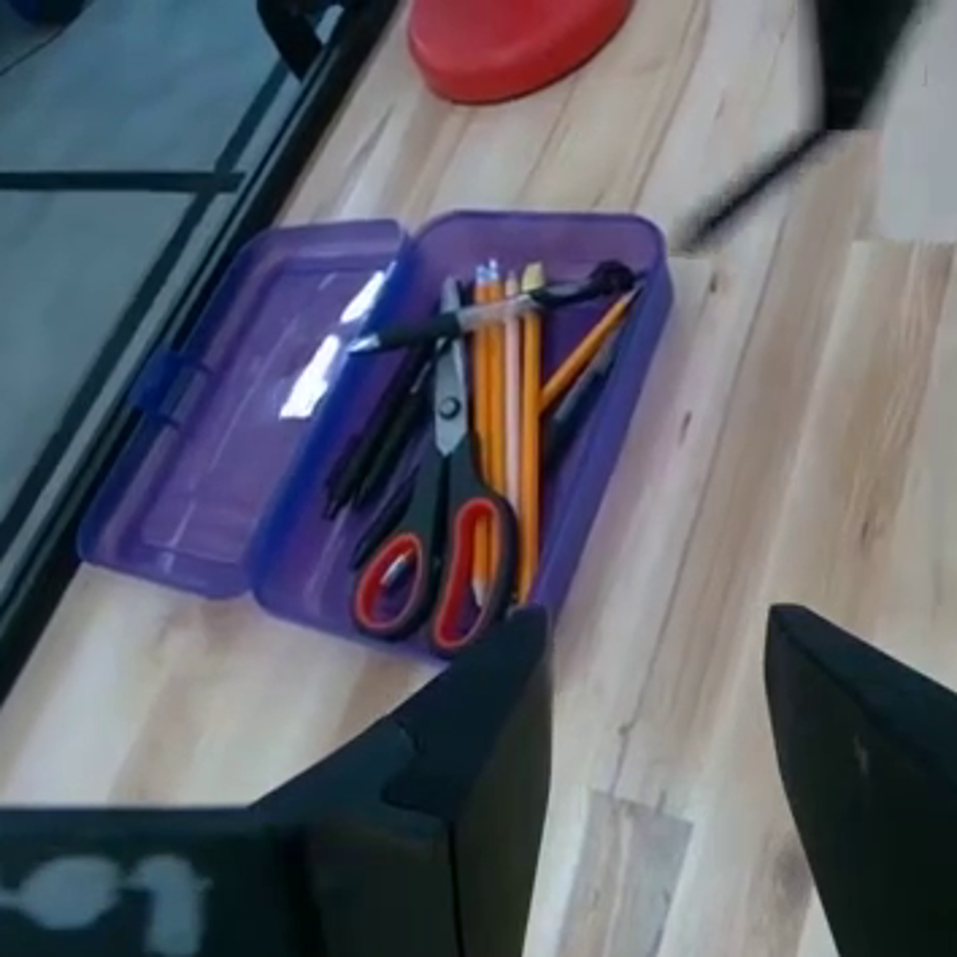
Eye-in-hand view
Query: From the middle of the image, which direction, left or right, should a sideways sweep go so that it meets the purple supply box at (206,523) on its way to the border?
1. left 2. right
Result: 1.
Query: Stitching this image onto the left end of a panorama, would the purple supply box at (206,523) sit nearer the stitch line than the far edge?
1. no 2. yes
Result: 1.
